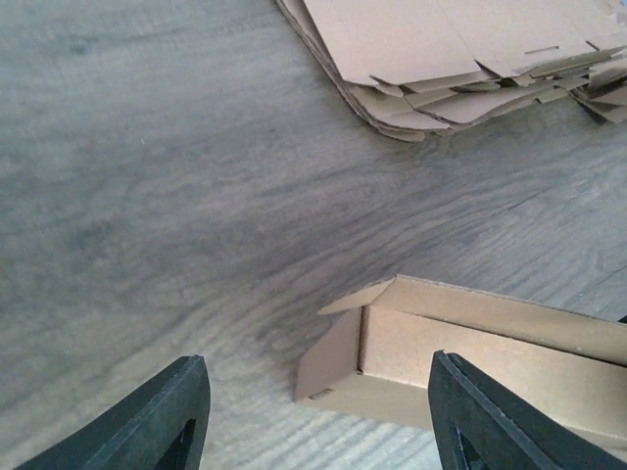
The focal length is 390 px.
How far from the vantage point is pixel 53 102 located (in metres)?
0.319

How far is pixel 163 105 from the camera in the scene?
1.124 feet

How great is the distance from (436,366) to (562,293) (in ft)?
1.056

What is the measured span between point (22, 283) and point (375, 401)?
0.241m

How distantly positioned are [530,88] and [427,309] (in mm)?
376

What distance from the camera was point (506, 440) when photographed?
0.202ft

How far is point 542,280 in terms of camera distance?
0.351m

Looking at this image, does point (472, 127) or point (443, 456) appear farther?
point (472, 127)

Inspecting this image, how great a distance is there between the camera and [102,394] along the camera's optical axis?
237mm

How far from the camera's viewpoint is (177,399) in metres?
0.079

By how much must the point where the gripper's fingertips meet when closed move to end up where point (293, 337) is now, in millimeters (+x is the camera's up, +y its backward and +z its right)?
(-37, -184, -18)

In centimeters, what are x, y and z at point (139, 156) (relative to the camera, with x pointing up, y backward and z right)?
(6.8, -31.5, -14.7)

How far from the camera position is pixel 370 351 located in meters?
0.148

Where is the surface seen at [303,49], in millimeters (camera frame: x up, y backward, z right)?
(206, -416, -16)

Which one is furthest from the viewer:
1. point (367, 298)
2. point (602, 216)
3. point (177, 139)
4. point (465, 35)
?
point (465, 35)

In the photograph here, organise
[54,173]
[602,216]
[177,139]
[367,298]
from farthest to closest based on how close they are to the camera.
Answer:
[602,216], [177,139], [54,173], [367,298]

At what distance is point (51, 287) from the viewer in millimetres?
257

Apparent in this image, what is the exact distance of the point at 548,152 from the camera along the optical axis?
43.2cm

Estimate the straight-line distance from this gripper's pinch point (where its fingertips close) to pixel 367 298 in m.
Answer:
0.061

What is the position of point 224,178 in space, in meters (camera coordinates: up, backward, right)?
(0.050, -0.324, -0.078)

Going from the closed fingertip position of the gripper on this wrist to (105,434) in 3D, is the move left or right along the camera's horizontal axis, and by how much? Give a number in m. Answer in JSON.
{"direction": "left", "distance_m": 0.033}

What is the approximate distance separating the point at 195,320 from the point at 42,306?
9.8 cm

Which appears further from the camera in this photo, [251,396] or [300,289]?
[300,289]

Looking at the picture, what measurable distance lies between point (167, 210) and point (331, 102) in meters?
0.198

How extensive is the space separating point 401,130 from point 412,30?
0.140m

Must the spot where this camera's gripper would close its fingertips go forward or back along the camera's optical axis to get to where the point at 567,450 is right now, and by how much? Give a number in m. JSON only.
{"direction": "back", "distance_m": 0.042}

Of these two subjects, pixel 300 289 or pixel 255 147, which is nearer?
pixel 300 289
